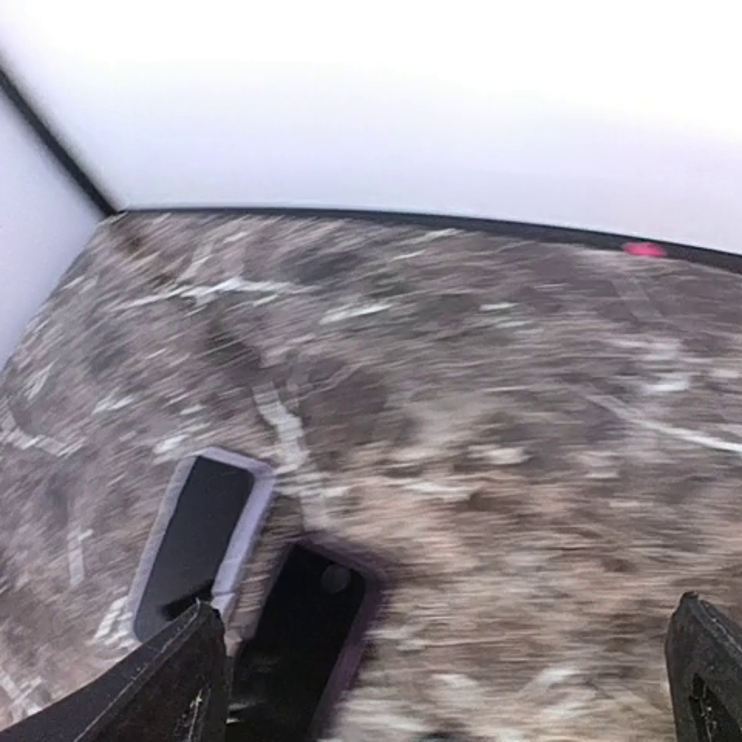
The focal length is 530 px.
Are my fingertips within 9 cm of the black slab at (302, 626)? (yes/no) No
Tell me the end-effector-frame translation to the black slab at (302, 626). Left: 8.3 cm / down: 15.9 cm / forward: 11.9 cm
